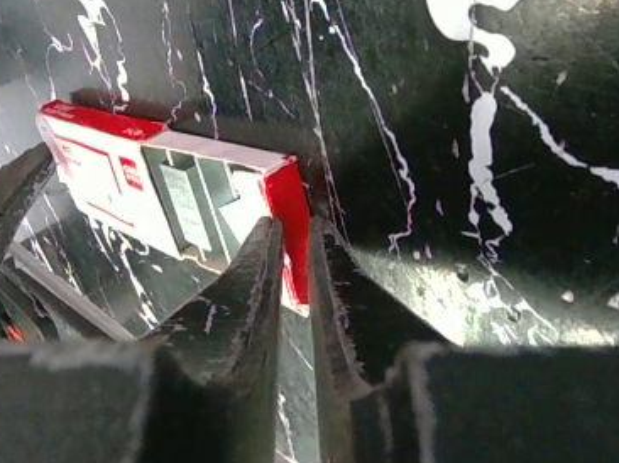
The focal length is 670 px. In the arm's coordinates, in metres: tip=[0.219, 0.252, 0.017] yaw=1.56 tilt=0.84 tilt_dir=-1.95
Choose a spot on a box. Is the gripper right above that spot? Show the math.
Box: at (185, 193)
Going straight down, the gripper lands at: (298, 235)
Error right in the image ~ -0.039 m
Error up in the image ~ -0.008 m, ignoring height (the point only appears above the landing spot because of the viewpoint)
Image right, in the arm's axes = (cos(yaw), sin(yaw)) = (cos(1.56), sin(1.56)) = (0.011, 1.000)
Image up, in the arm's axes = (-sin(yaw), cos(yaw)) = (-1.000, 0.011)
Move = error right * image right + error up * image up = -0.039 * (0.011, 1.000) + (-0.008) * (-1.000, 0.011) = (0.008, -0.039) m
New position = tip + move = (0.219, 0.252) + (0.008, -0.039) = (0.227, 0.213) m
Length of the move = sqrt(0.008**2 + (-0.039)**2) = 0.040 m
Lined up (within 0.02 m)? 0.040 >= 0.02, so no
